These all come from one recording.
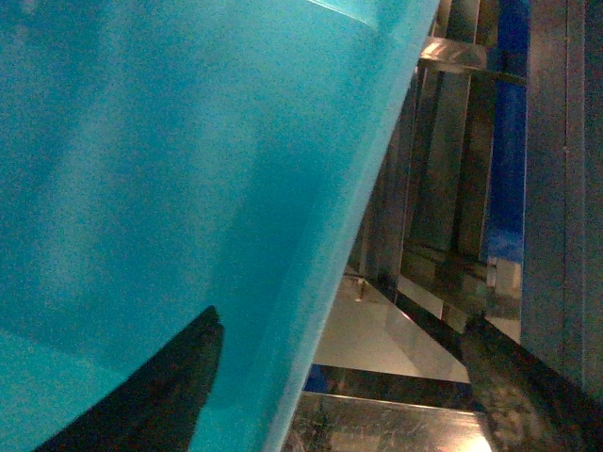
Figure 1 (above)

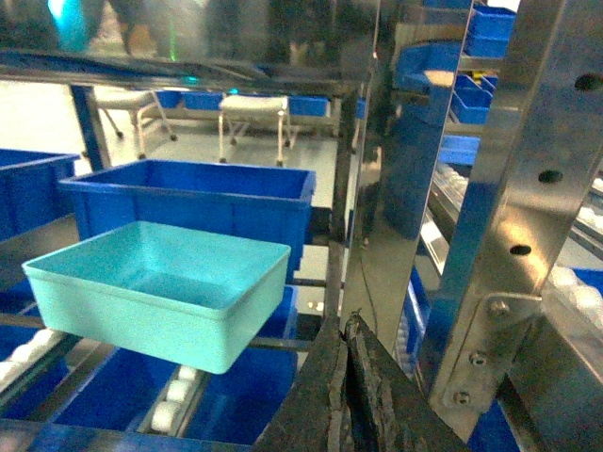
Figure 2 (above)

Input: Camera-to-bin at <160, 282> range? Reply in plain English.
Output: By my estimate, the bin at <160, 282> is 712 millimetres from the camera.
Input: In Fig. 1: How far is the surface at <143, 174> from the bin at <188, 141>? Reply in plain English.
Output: The distance separating the surface at <143, 174> and the bin at <188, 141> is roughly 25 millimetres.
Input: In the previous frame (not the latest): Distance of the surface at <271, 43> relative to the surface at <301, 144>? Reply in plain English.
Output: Straight-line distance, the surface at <301, 144> to the surface at <271, 43>: 49 millimetres.
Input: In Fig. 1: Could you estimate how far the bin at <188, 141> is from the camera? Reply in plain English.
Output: From where the picture was taken, the bin at <188, 141> is about 174 millimetres away.
